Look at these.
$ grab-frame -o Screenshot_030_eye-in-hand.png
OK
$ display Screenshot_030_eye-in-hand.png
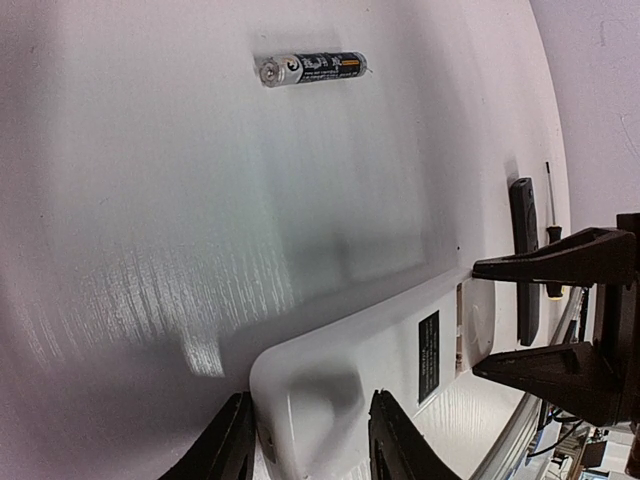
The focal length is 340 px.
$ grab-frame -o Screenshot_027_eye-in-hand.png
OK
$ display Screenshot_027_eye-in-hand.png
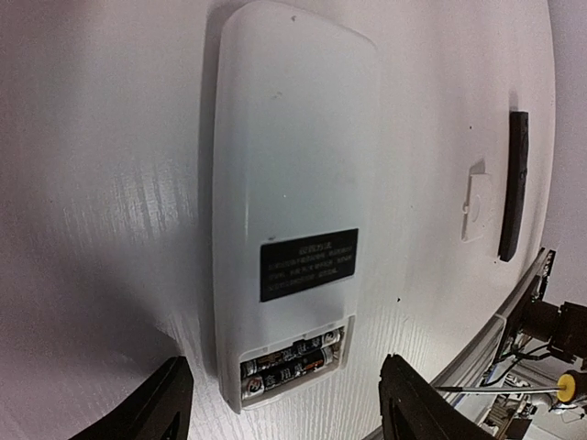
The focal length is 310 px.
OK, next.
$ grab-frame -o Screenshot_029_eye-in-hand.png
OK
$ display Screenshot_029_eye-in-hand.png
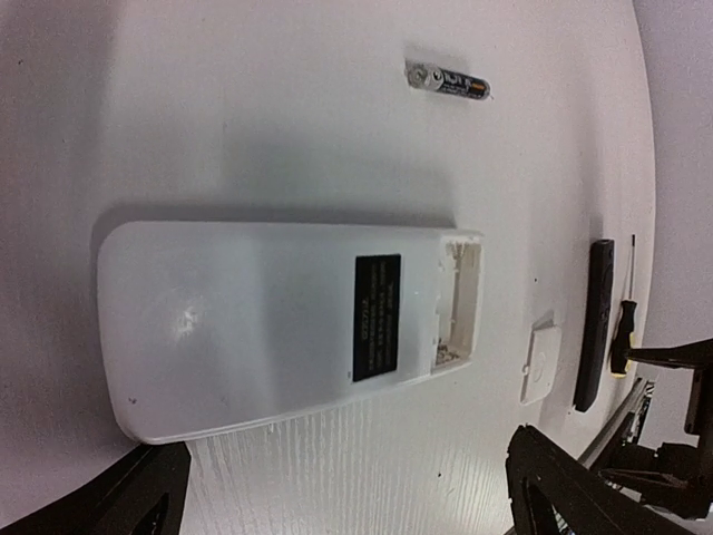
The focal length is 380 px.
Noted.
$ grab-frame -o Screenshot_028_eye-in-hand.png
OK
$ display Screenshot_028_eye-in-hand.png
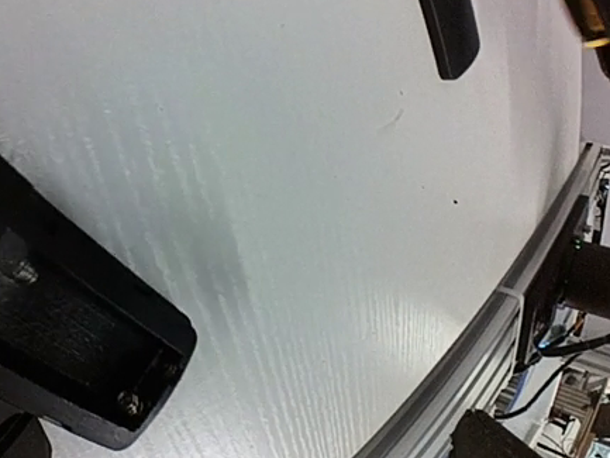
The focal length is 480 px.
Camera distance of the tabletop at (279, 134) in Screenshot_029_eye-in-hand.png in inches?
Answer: Around 4.2 in
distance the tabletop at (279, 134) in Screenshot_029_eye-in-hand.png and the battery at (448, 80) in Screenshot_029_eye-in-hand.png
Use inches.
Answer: Around 2.8 in
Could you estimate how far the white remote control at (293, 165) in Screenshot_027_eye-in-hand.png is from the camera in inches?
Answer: Around 3.2 in
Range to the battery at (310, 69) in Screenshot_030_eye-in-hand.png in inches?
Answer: Around 3.9 in
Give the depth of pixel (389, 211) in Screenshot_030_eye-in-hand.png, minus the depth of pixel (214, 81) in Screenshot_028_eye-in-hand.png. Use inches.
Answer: 1.1 in
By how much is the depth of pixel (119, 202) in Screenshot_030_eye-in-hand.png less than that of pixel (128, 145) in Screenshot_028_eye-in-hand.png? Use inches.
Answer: 0.8 in
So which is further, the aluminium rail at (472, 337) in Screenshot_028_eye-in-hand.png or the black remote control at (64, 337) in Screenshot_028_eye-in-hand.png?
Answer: The aluminium rail
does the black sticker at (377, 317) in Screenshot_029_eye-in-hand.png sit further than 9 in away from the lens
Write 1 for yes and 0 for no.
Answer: 0
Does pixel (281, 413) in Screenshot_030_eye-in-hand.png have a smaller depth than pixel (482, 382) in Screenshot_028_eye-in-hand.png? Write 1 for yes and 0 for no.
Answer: 1
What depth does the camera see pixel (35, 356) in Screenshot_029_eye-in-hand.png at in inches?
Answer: Around 2.8 in
